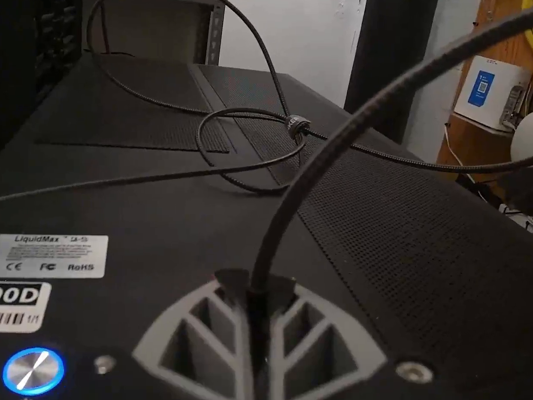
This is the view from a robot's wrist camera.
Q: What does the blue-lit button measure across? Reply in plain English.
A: Looks like 0.018 m.
